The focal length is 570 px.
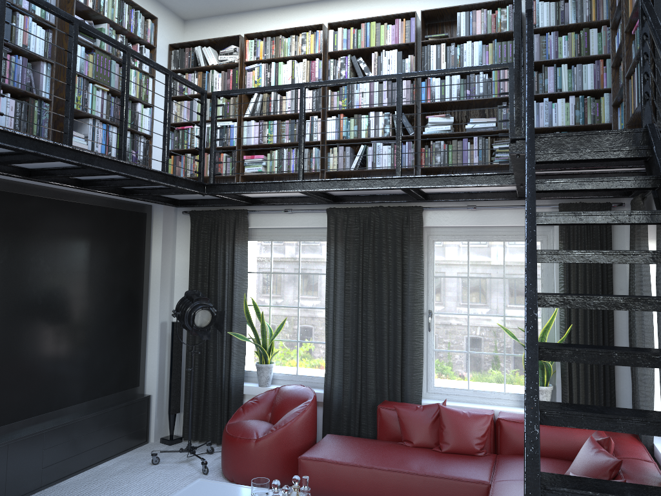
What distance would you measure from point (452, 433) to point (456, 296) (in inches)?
51.0

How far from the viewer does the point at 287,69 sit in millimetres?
5621

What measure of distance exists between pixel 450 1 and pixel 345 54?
1108mm

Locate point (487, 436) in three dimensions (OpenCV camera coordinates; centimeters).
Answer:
(125, 168, 454)

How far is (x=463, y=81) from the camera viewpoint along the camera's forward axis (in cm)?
505

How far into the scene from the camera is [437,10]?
16.9 feet

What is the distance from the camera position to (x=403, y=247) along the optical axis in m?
5.30

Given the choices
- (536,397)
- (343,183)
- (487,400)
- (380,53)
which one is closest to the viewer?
(536,397)

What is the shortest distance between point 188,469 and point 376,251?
2.57 meters

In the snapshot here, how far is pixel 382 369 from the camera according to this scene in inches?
206

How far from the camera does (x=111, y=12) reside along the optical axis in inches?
192

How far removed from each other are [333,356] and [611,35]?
3524mm

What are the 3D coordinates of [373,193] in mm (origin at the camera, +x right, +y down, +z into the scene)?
(403, -297, 5368)

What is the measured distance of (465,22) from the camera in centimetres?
509

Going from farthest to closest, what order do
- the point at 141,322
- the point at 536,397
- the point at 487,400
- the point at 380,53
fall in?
1. the point at 141,322
2. the point at 380,53
3. the point at 487,400
4. the point at 536,397

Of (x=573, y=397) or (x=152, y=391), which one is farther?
(x=152, y=391)

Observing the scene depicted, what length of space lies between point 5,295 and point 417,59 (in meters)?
3.96

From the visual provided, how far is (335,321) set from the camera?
17.7 feet

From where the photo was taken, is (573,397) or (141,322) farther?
(141,322)

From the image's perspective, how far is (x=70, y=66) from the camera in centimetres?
359

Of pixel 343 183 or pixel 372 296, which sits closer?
pixel 343 183

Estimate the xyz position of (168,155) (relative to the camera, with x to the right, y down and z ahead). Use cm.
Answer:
(-129, -55, 454)

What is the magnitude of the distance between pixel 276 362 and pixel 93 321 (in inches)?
71.3
